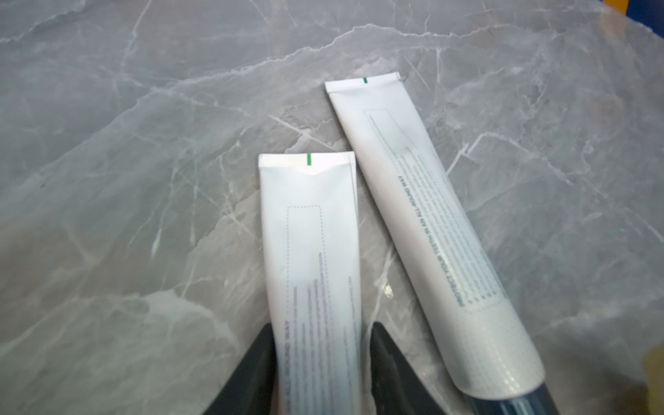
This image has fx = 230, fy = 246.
What is the fingertip distance to the longer tube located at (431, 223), in m? Answer in JSON. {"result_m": 0.065}
